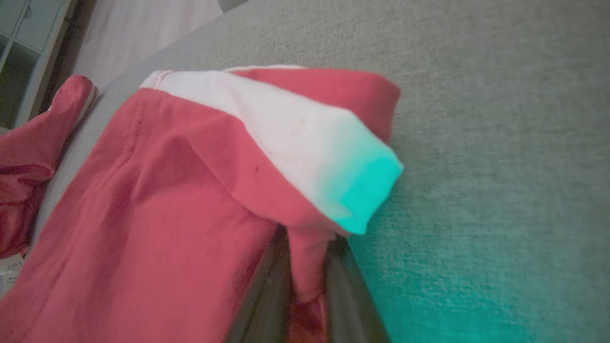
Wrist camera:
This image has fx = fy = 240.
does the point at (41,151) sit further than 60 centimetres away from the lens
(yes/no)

No

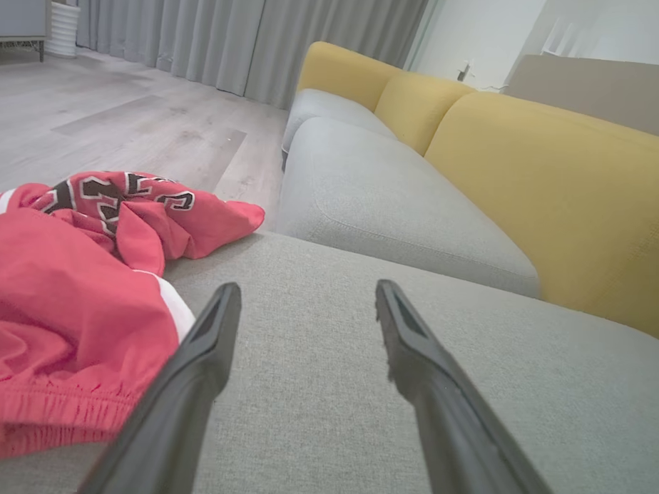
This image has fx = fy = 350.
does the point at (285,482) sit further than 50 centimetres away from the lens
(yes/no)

No

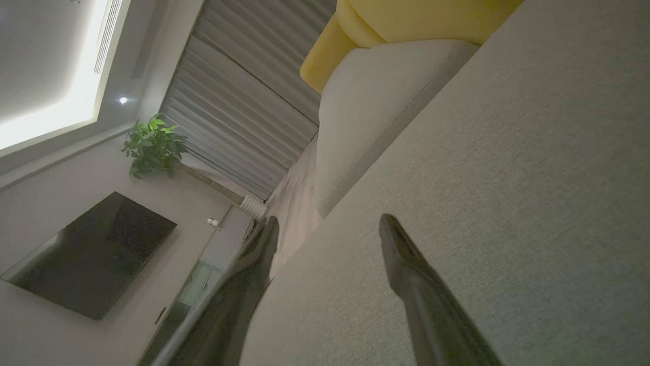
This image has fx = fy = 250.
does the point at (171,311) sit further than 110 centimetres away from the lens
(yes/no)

Yes

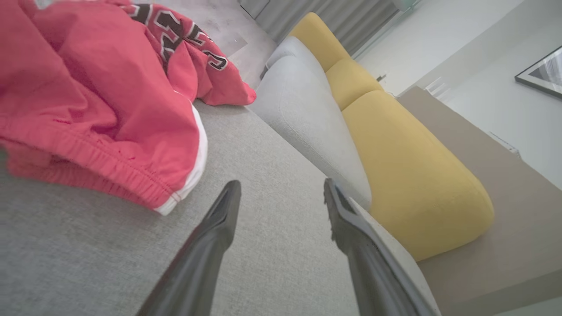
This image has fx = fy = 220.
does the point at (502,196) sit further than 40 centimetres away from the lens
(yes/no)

Yes

